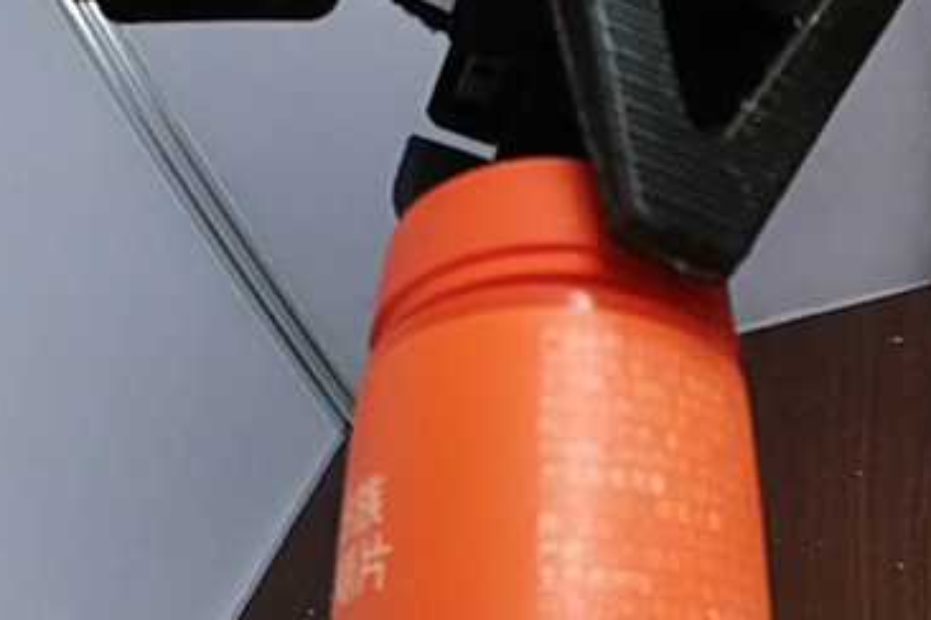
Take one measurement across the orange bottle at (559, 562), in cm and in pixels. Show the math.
True size ≈ 4.7 cm
Edge pixels: (339, 562), (764, 562)
Apparent size = 764 − 339 = 425 px
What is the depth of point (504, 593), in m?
0.078
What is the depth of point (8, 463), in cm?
61.7
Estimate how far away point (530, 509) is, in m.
0.081
